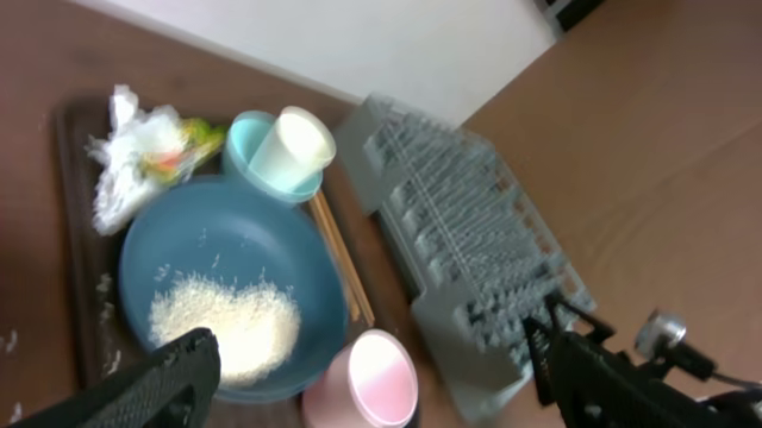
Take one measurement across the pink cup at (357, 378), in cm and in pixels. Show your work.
Physical size ≈ 8.3 cm
Endpoints: (322, 378), (416, 378)
Size in the image = 416 - 322 = 94 px
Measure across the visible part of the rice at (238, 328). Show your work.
Physical size ≈ 11.7 cm
Endpoints: (173, 289), (287, 357)
Size in the image = sqrt((287 - 173)^2 + (357 - 289)^2) = 133 px
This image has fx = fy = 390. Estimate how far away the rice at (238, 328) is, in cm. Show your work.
Depth = focal length * physical size / size in the image = 390 * 11.7 / 133 = 34.3 cm
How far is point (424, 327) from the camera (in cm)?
52.8
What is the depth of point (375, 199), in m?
0.586
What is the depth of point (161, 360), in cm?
7.5
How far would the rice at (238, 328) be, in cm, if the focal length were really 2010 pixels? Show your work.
Depth = focal length * physical size / size in the image = 2010 * 11.7 / 133 = 176.8 cm
